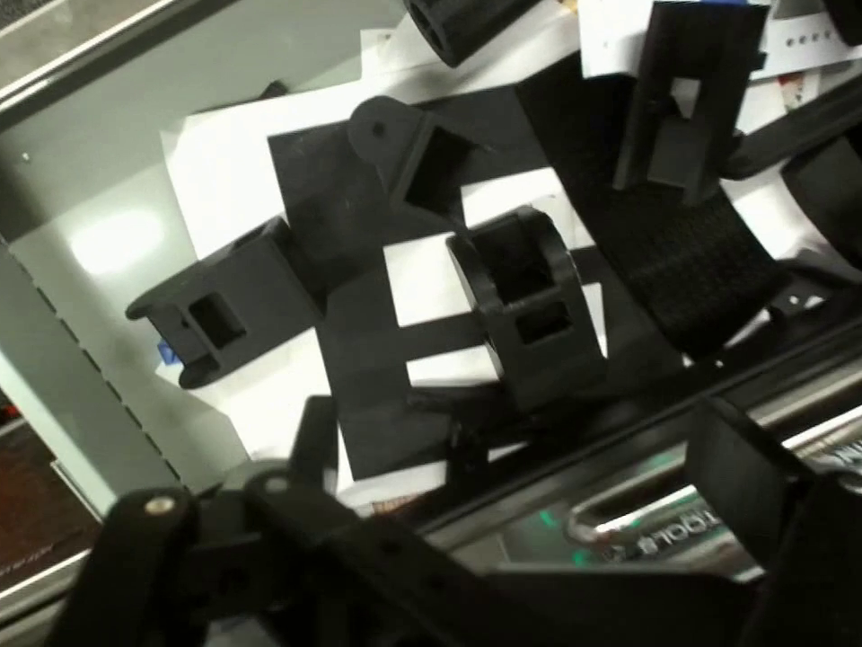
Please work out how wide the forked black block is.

around 0.066 metres

